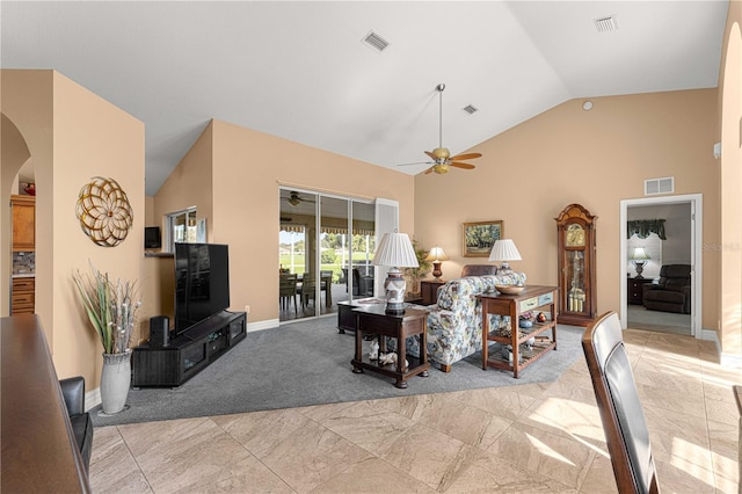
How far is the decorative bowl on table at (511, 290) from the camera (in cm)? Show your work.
Edges: (495, 289), (524, 289)
Real size ≈ 28.7 cm
Size in the image = 524 − 495 = 29 px
Focal length ≈ 340 px
Depth = focal length × real size ÷ size in the image = 340 × 28.7 ÷ 29 = 336.5 cm
